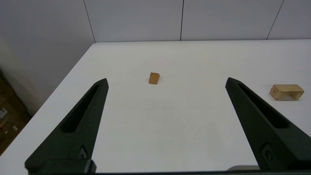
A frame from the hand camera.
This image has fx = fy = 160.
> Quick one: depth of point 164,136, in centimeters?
About 32.8 centimetres.
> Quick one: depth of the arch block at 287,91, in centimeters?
About 38.6 centimetres.
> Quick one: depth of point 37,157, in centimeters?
About 6.1 centimetres.
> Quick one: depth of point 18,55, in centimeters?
About 77.3 centimetres.
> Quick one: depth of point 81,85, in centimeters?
About 47.0 centimetres.
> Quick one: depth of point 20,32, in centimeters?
About 69.8 centimetres.
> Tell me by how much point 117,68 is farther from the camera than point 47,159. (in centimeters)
I'd say 48.3 centimetres.
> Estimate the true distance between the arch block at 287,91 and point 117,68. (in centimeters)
About 49.2 centimetres, straight-line.
